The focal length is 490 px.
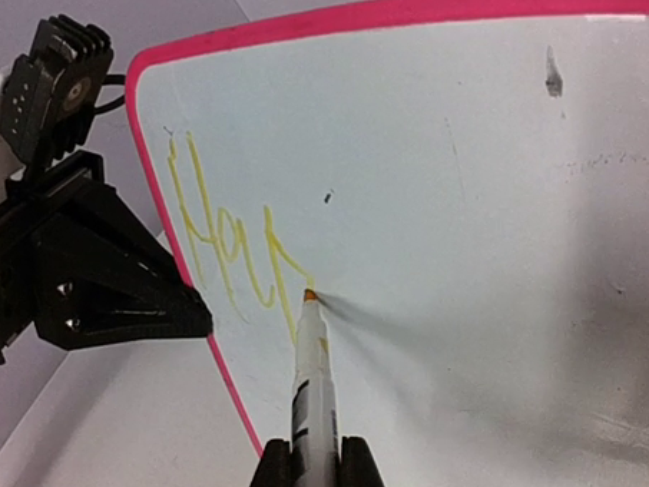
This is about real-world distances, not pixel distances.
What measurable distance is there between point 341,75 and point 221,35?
39 mm

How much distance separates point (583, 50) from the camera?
6.6 centimetres

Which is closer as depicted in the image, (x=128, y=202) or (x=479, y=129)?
(x=479, y=129)

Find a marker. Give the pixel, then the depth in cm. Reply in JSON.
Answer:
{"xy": [313, 378], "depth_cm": 11.5}

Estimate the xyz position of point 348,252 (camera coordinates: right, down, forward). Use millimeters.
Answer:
(6, 2, 125)

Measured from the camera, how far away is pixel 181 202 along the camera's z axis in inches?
6.56

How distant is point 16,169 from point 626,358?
8.96 inches

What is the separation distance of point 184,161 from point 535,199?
110 mm

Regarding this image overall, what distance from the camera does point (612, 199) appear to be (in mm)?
75

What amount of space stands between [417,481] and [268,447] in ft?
0.306

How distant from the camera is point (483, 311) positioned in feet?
0.347

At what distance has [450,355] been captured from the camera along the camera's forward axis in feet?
0.390

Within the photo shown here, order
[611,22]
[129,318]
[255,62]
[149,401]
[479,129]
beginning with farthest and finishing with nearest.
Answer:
1. [149,401]
2. [129,318]
3. [255,62]
4. [479,129]
5. [611,22]

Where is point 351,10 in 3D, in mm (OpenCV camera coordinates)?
(6, -47, 92)

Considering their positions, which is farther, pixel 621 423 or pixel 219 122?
pixel 219 122

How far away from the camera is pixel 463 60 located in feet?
0.265

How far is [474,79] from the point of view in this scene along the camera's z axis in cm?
8.1

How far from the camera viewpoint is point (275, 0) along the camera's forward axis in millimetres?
617
